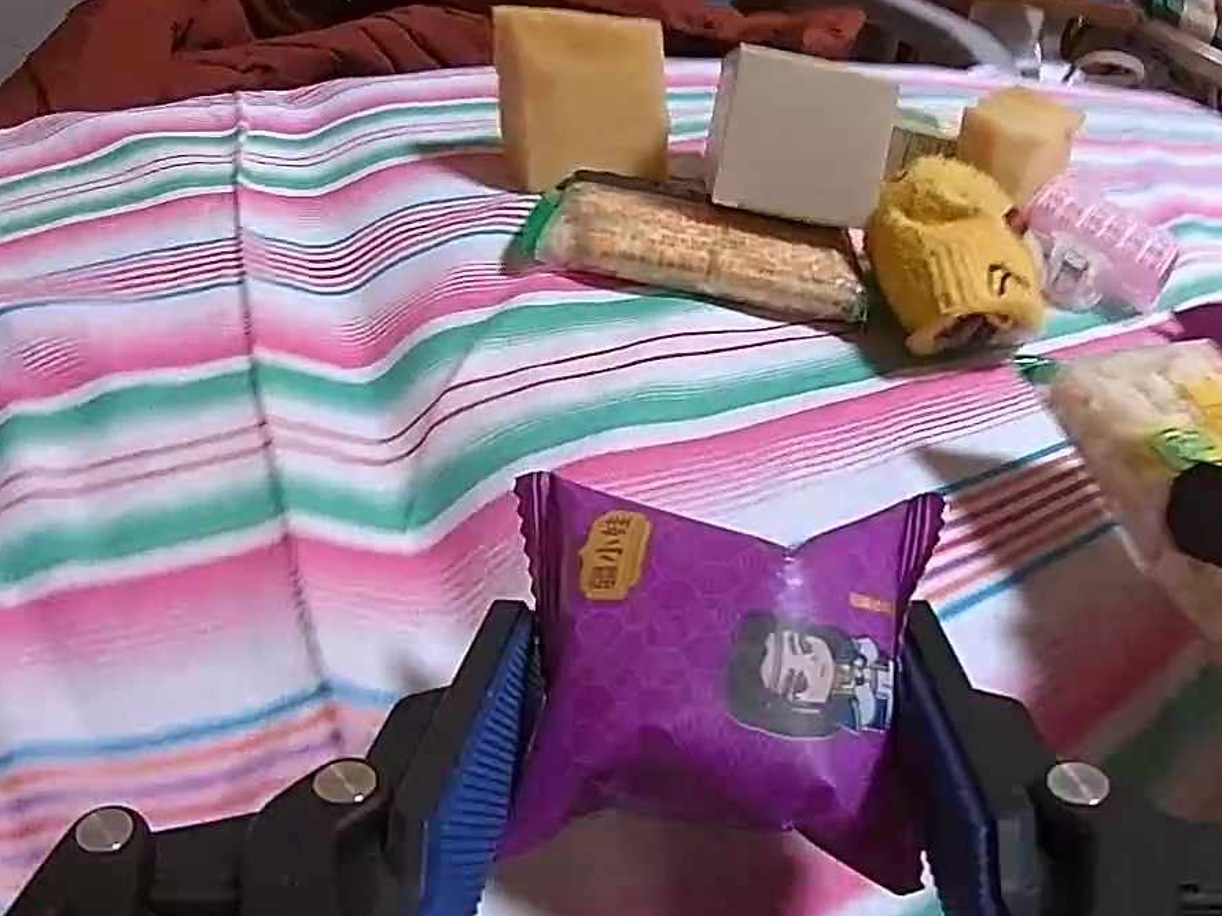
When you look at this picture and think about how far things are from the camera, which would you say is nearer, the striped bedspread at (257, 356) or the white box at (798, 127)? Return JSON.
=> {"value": "striped bedspread"}
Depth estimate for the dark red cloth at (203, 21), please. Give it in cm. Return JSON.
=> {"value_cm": 45.8}
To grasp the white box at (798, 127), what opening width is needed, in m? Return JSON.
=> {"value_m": 0.055}
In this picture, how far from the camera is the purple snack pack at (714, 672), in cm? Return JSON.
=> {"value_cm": 9.5}
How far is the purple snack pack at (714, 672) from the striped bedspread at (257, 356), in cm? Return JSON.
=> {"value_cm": 16.4}
